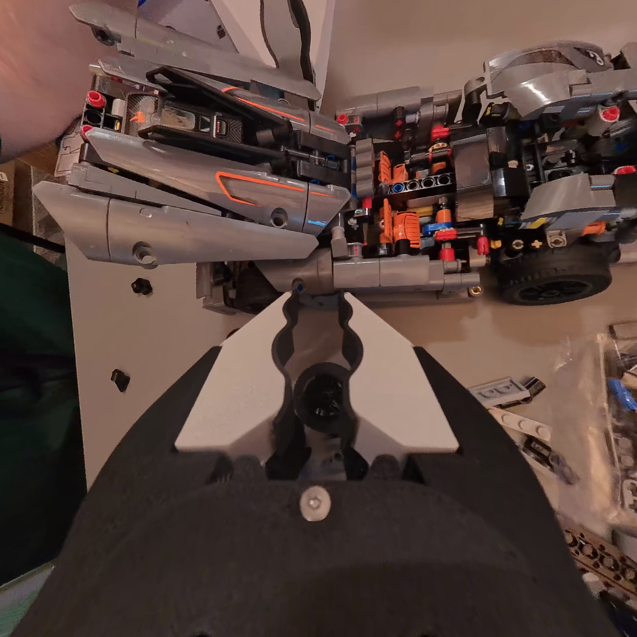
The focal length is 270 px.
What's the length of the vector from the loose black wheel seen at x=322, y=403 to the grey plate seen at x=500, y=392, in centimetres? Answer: 10.0 centimetres
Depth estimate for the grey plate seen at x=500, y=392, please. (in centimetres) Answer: 14.6 centimetres
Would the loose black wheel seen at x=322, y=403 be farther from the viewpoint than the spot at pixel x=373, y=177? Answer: Yep
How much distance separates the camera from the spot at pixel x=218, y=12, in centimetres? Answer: 13.3 centimetres
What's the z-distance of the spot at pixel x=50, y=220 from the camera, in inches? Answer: 67.2 inches
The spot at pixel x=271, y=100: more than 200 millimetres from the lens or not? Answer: Nope
